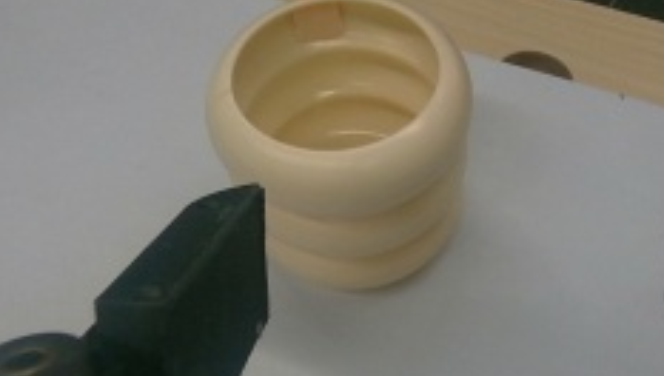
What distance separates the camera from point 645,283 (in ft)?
0.888

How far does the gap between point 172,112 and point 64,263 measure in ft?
0.327

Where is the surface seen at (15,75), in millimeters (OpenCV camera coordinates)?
(-185, -67, 390)

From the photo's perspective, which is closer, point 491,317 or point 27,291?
point 491,317

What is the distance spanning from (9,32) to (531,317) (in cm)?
35.7

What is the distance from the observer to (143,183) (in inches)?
13.22

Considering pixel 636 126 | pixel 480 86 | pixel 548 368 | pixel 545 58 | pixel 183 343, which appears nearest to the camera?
pixel 183 343

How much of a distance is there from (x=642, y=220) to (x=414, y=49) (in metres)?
0.144

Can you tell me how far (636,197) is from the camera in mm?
294

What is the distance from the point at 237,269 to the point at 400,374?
0.194 meters

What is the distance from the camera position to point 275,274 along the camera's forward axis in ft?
0.975

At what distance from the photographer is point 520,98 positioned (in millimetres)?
337

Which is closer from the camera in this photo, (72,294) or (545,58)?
(72,294)

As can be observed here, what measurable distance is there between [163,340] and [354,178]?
14.5 centimetres

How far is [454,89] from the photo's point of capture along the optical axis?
0.728 feet

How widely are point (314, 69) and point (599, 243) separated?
0.515 ft

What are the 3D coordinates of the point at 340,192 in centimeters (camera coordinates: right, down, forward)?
(0.4, 0.1, 21.2)

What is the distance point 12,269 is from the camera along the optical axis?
12.44 inches

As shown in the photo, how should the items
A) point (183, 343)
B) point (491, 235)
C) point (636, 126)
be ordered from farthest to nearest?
point (636, 126) → point (491, 235) → point (183, 343)

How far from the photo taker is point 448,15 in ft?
1.353

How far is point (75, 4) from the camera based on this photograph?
1.384 feet

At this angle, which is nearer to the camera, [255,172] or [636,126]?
[255,172]

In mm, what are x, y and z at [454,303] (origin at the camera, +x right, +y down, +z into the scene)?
(56, 53, 278)
